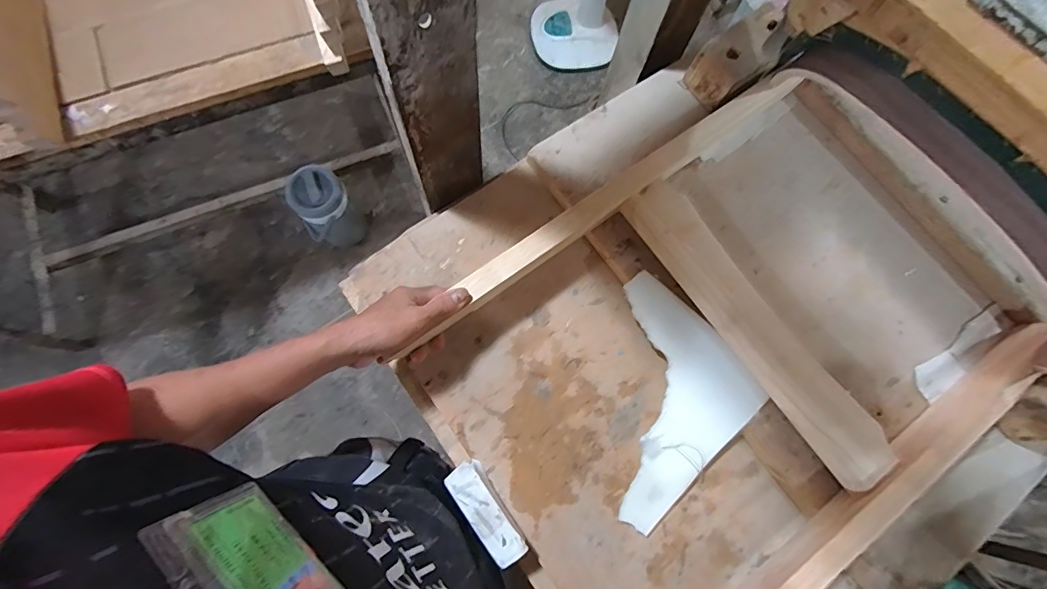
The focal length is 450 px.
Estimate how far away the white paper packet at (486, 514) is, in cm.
54.8
